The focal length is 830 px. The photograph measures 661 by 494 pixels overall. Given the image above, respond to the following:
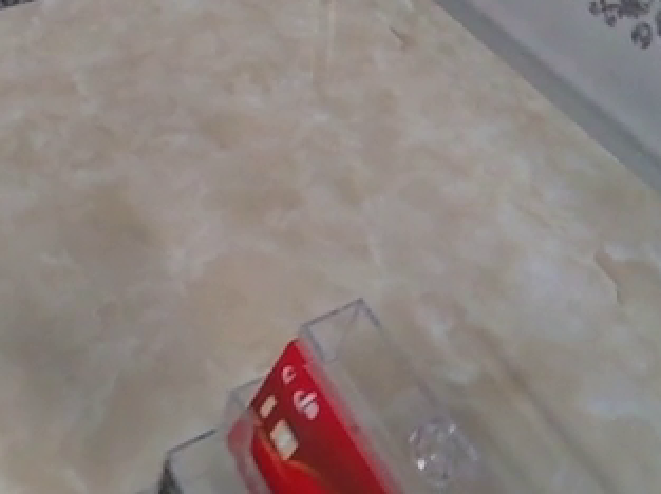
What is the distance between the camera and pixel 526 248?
1.424ft

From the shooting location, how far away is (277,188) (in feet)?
1.458

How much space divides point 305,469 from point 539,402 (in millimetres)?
150

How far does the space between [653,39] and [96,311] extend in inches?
13.36

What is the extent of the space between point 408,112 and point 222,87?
0.111 m

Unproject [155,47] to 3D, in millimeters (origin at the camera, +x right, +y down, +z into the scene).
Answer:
(-112, -127, 517)

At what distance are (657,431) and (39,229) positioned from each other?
300mm

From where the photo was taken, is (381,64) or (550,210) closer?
(550,210)

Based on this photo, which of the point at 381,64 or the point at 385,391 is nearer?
the point at 385,391

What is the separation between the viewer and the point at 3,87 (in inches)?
18.85

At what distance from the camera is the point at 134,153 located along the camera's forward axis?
452 mm

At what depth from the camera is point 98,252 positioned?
15.89 inches

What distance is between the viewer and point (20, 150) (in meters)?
0.445

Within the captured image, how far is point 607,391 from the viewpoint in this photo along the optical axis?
38.2 cm

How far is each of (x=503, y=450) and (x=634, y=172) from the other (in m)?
0.200

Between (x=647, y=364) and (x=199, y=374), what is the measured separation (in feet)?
0.657

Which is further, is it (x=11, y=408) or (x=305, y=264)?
(x=305, y=264)

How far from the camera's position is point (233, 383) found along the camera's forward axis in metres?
0.363

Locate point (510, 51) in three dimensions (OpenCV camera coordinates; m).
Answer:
(0.113, -0.125, 0.549)

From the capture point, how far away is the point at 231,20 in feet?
1.790

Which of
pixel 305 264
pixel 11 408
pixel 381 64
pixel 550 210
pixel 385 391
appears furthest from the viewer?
pixel 381 64

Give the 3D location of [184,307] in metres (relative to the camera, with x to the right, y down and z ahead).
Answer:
(-0.069, 0.028, 0.387)

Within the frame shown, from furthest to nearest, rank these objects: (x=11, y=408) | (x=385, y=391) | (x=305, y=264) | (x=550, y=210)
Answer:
(x=550, y=210)
(x=305, y=264)
(x=11, y=408)
(x=385, y=391)
